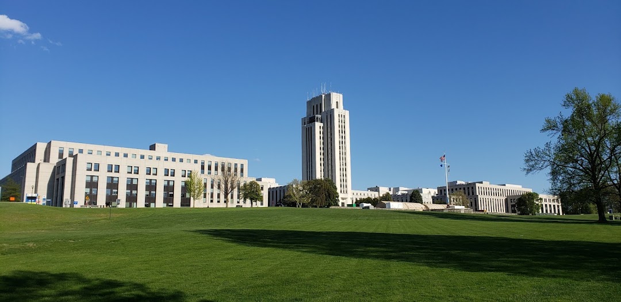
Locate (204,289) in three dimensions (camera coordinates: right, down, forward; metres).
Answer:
(-2.70, 3.55, 10.70)

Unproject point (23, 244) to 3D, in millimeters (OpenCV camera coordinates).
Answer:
(-14718, 4803, 21406)

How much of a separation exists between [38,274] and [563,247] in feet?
67.6

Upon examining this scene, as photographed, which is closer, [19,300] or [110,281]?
[19,300]

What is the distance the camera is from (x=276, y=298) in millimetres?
9758

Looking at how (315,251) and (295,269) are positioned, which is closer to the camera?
(295,269)

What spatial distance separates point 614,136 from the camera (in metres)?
52.5

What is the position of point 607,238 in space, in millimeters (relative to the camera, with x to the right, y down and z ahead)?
(17373, 5113, 24438)

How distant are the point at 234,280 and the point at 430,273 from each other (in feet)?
18.9

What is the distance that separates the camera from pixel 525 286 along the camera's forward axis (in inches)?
415

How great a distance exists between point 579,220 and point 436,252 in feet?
178

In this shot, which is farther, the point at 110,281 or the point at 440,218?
the point at 440,218

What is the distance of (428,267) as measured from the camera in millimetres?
13398

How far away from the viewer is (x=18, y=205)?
205 ft

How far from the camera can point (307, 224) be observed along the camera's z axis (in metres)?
39.6

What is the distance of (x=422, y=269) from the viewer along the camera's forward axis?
13125mm

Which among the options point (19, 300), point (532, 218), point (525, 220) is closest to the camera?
point (19, 300)

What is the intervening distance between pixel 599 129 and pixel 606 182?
6.85 metres

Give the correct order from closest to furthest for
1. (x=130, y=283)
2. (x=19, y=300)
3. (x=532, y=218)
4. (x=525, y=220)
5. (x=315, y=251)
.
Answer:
(x=19, y=300) → (x=130, y=283) → (x=315, y=251) → (x=525, y=220) → (x=532, y=218)

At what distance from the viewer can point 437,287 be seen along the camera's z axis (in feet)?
34.7

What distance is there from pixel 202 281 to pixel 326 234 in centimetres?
1582

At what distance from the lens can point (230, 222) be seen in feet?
147

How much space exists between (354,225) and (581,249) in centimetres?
2335
